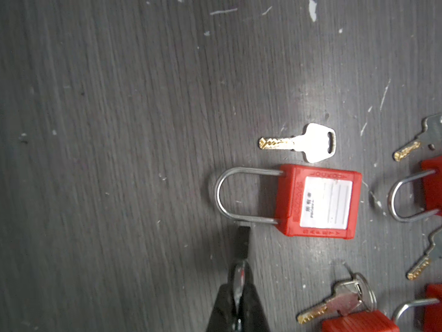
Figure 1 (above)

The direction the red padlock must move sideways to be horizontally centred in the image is left.
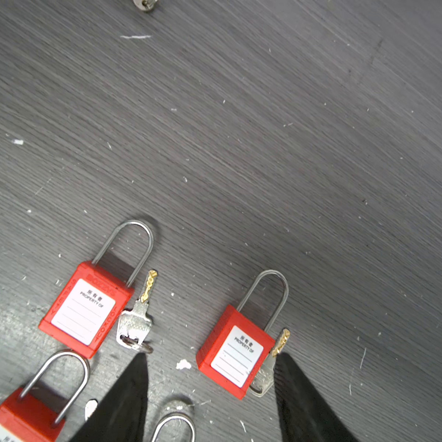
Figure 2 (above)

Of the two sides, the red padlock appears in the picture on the left.
